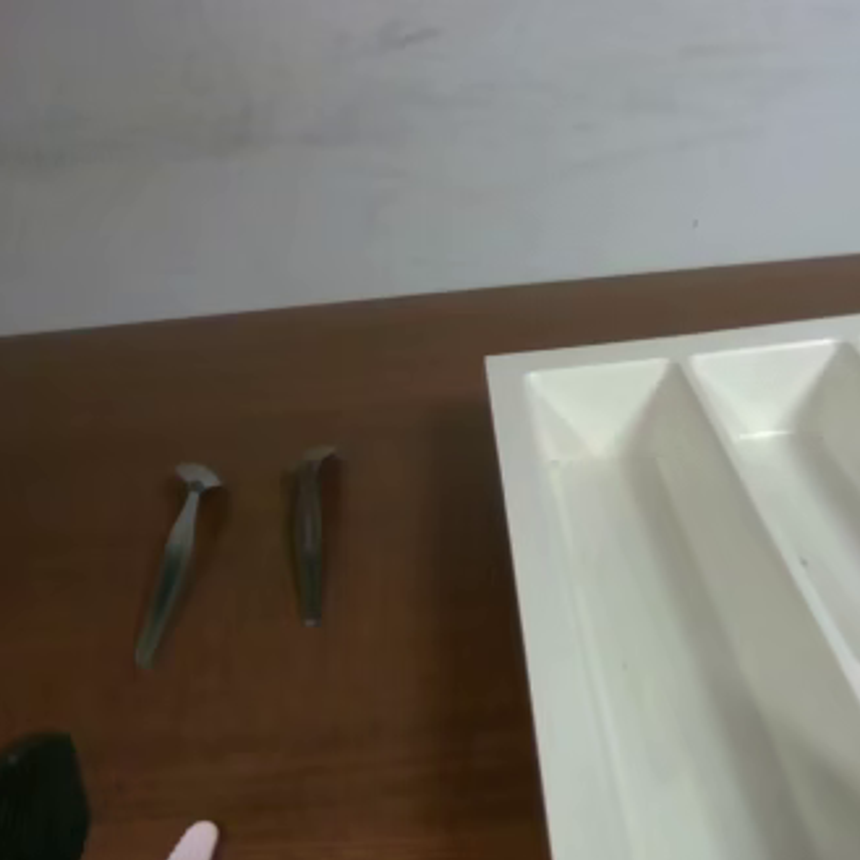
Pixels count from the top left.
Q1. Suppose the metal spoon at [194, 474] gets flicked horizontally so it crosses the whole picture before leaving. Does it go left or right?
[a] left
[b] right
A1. [b]

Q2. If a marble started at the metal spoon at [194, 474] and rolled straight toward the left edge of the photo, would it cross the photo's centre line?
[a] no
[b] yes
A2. [a]

